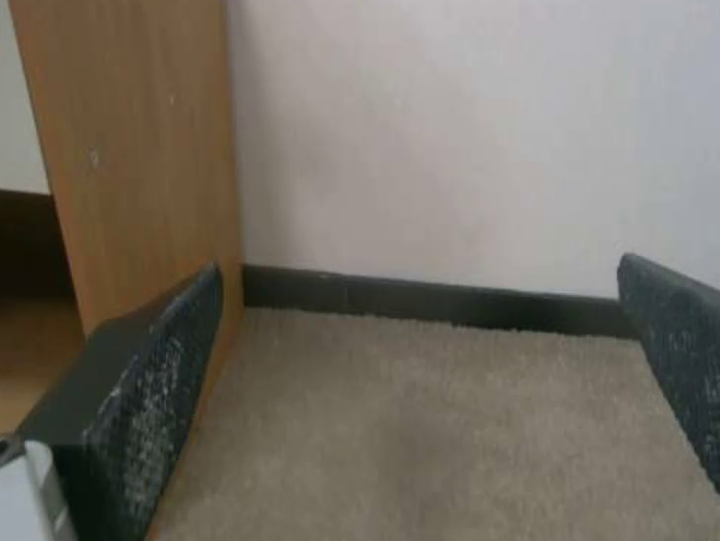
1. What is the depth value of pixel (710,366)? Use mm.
about 90 mm
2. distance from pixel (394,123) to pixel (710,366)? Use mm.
about 565 mm
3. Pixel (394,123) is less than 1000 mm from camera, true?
yes
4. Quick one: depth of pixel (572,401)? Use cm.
about 63.3 cm
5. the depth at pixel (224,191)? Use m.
about 0.627 m
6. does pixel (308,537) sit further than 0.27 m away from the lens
yes
